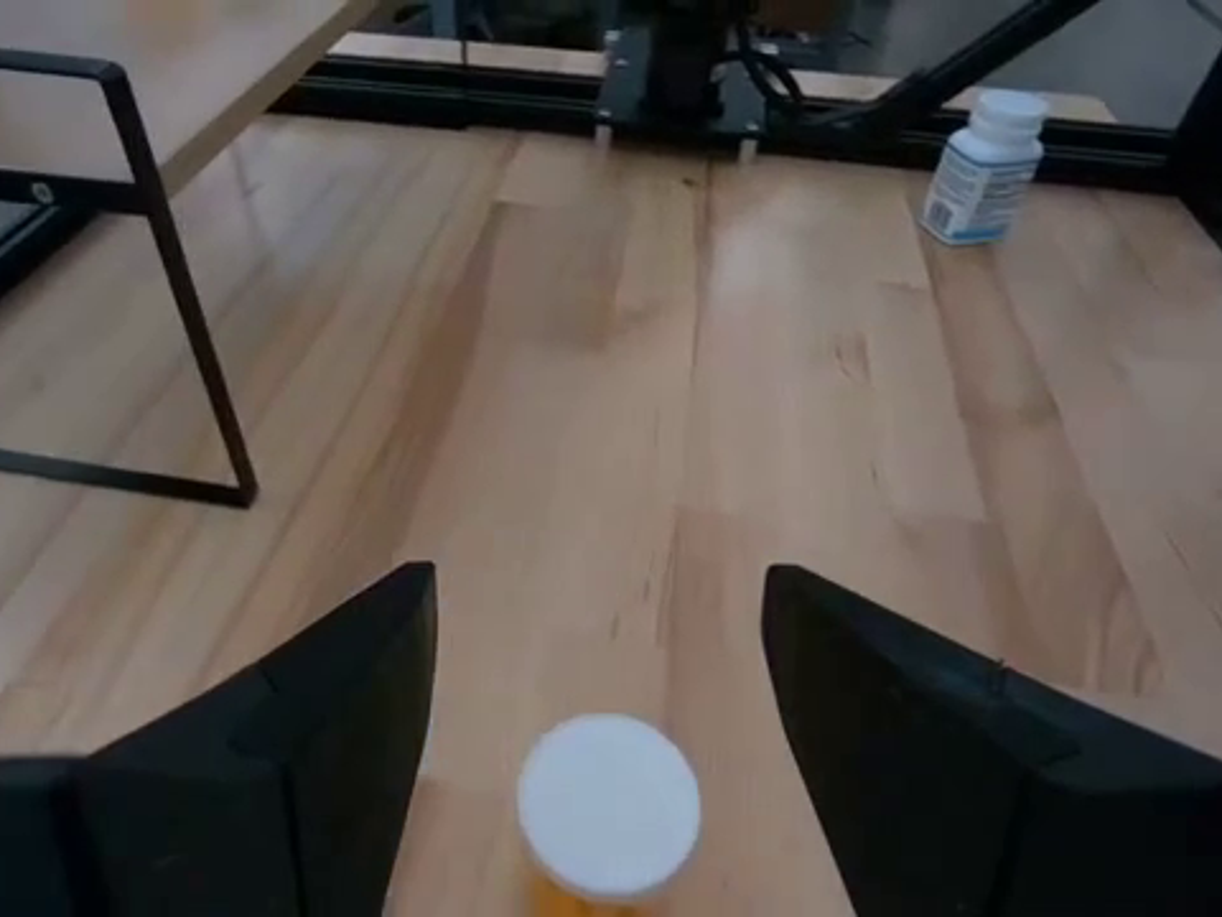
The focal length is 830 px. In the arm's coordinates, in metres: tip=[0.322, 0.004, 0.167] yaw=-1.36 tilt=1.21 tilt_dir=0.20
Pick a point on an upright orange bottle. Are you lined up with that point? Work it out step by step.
Upright orange bottle: pixel (607, 803)
Going straight down, the gripper lands: below the picture
Error right in the picture ≈ 0.008 m
Error up in the picture ≈ 0.028 m
Picture right, in the arm's axes = (cos(yaw), sin(yaw)) = (cos(-1.36), sin(-1.36)) = (0.209, -0.978)
Picture up, in the arm's axes = (-sin(yaw), cos(yaw)) = (0.978, 0.209)
Move = error right * picture right + error up * picture up = 0.008 * (0.209, -0.978) + 0.028 * (0.978, 0.209) = (0.029, -0.002) m
New position = tip + move = (0.322, 0.004) + (0.029, -0.002) = (0.351, 0.002) m
Length of the move = sqrt(0.029^2 + (-0.002)^2) = 0.029 m
Lined up (within 0.02 m)? 0.029 >= 0.02, so no
